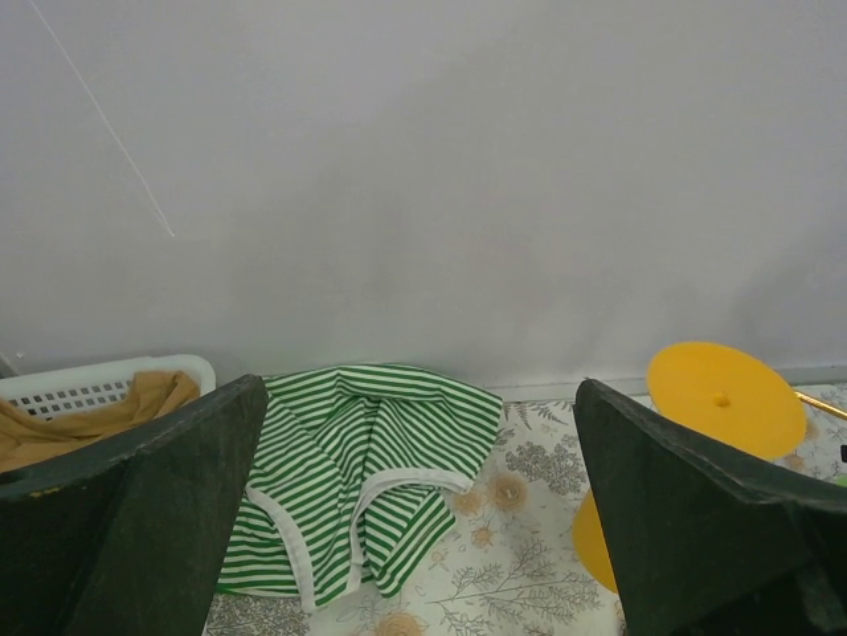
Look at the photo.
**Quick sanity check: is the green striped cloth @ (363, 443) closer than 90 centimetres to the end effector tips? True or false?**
True.

